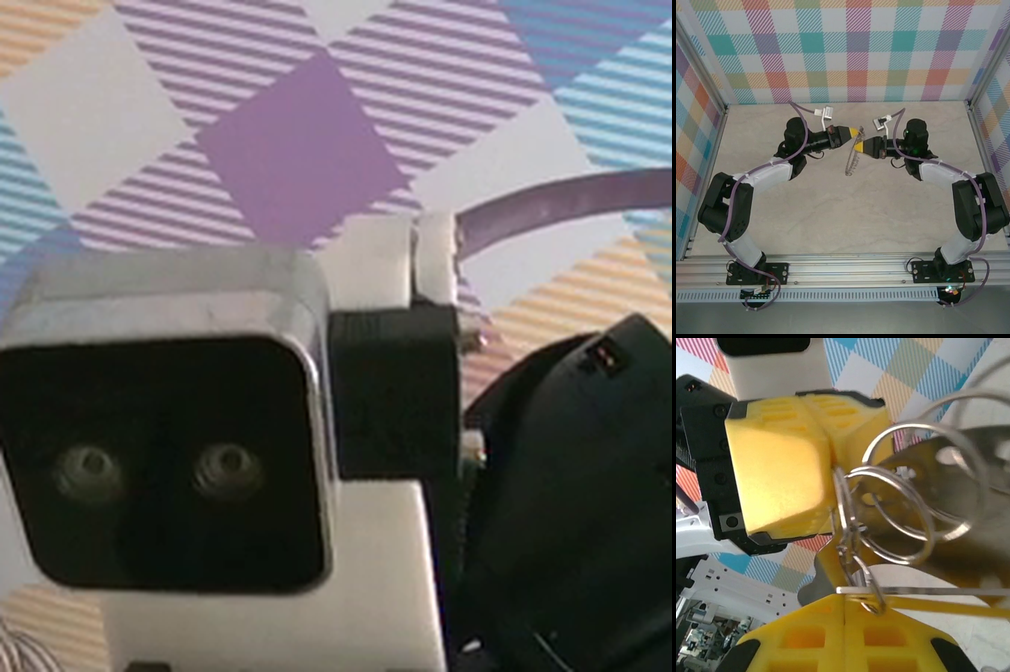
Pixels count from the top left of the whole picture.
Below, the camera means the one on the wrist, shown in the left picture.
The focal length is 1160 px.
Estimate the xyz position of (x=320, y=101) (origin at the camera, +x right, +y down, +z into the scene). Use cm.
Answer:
(-1.1, -13.0, 66.7)

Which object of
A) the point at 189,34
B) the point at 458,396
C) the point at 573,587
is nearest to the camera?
the point at 458,396

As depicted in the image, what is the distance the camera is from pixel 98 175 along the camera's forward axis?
26.48 inches

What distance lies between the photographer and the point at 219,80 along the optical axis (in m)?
0.67

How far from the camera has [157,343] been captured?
13.3 cm

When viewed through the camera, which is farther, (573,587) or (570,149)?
(570,149)

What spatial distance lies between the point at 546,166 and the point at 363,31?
0.410ft

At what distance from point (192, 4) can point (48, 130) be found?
0.11 m

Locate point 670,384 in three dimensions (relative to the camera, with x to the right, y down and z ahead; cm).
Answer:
(6.1, 0.9, 22.8)

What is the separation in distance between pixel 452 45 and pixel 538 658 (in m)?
0.49

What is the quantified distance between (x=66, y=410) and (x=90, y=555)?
2.3 centimetres

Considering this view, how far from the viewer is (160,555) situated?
15.0 cm

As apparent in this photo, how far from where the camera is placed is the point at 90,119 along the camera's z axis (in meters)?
0.67

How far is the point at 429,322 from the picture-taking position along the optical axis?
0.15m

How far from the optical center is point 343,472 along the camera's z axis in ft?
0.50

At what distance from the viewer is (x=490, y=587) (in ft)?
0.74

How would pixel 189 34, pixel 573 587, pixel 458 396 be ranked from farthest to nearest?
pixel 189 34 > pixel 573 587 > pixel 458 396

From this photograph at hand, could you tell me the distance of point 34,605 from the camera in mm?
704

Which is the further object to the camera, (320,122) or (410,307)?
(320,122)

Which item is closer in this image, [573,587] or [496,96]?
[573,587]

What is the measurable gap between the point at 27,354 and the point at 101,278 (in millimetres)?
16

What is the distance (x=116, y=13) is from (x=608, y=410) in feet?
1.66

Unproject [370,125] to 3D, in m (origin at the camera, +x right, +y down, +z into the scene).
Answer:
(0.017, -0.117, 0.669)
